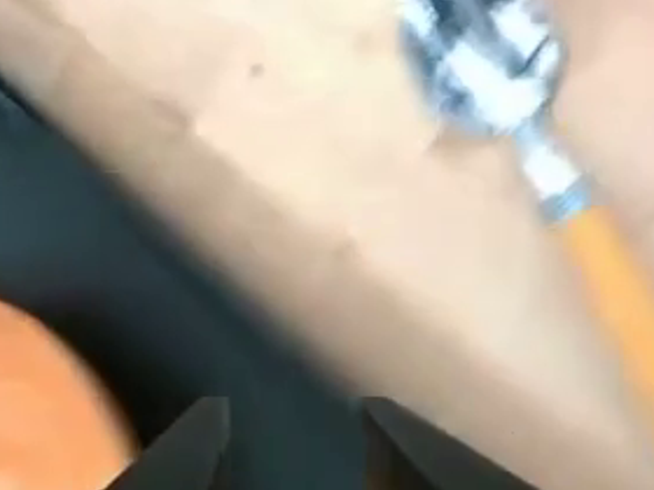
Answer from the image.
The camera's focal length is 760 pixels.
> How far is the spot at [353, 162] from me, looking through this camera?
It's roughly 0.286 m from the lens.
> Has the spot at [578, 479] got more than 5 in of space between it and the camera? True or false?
True.
